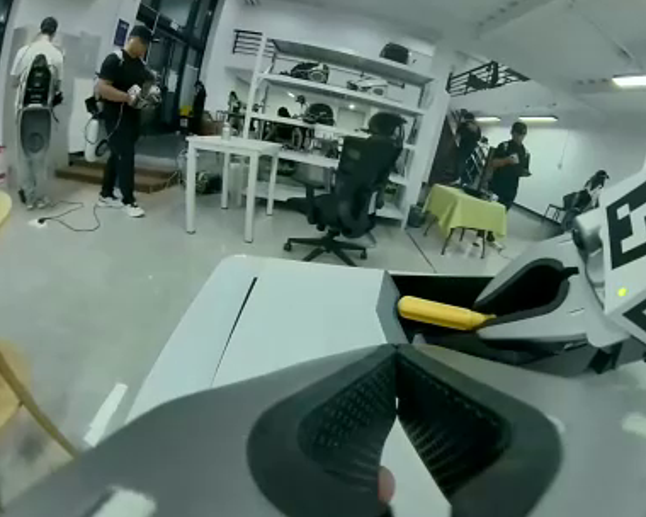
[request] Give me the depth of the screwdriver seen at (442, 313). (Unit: metres) A rough figure will do.
[reply] Close to 0.2 metres.
[request] Find the distance between pixel (536, 131) and the camera. (Unit: metres) A rough figure will do.
[reply] The camera is 3.9 metres from pixel (536, 131).
[request] Which one is closer to the lens, pixel (381, 250) or pixel (259, 306), in this image?
[reply] Pixel (259, 306), I think.
[request] Which is nearer to us in this shot, pixel (305, 75) or pixel (504, 114)?
[reply] Pixel (305, 75), by the look of it.
[request] How far from the camera would you say pixel (420, 288) is, in metres? A rough figure will do.
[reply] Around 0.3 metres.
[request] what is distance between pixel (305, 75) and pixel (257, 306)
(Unit: metres) A rough figure will do.
[reply] My estimate is 2.9 metres.
[request] In three-dimensional space, how far apart are pixel (536, 131) and the screwdriver seen at (442, 313), in metres? A rough figure will do.
[reply] approx 6.4 metres
